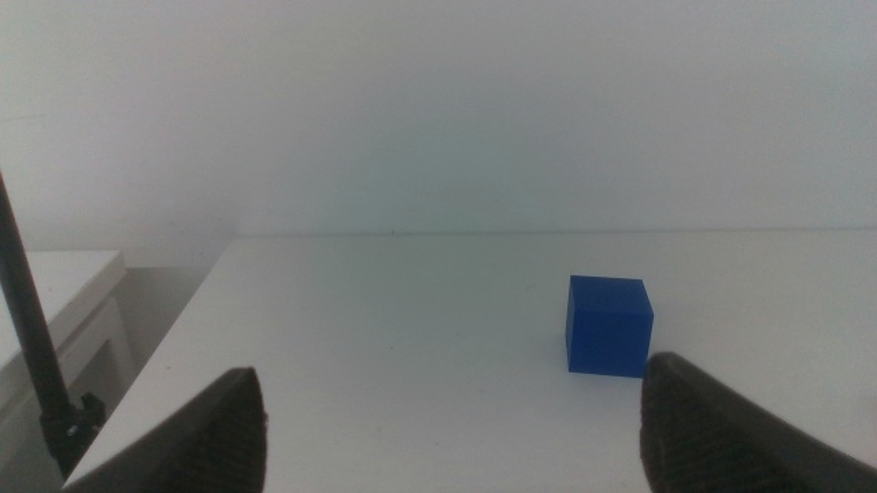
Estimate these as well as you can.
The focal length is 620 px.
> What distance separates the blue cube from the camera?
Approximately 406 mm.
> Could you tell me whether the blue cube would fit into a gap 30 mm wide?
Nope.
